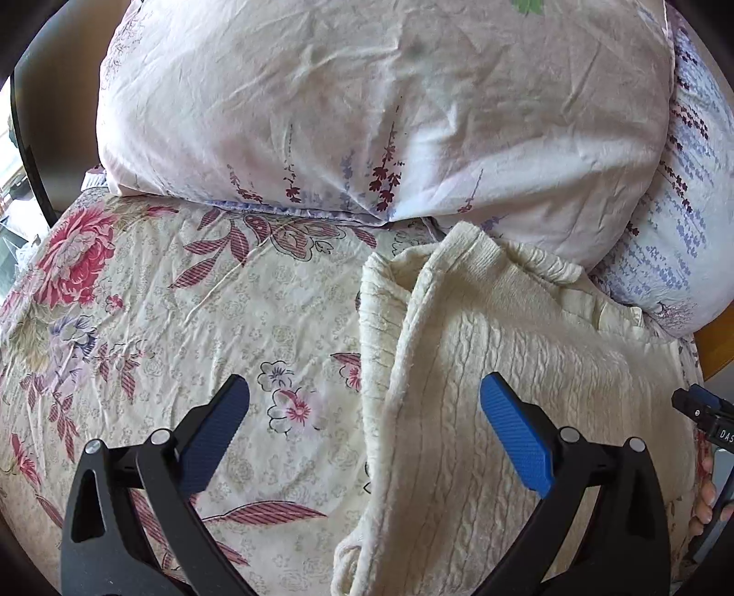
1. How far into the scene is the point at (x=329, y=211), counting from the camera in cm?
20.6 cm.
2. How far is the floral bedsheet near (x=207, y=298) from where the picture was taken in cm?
15.8 cm.
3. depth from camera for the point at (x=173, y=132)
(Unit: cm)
12.7 cm.
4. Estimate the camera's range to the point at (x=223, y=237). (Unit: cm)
18.4 cm.
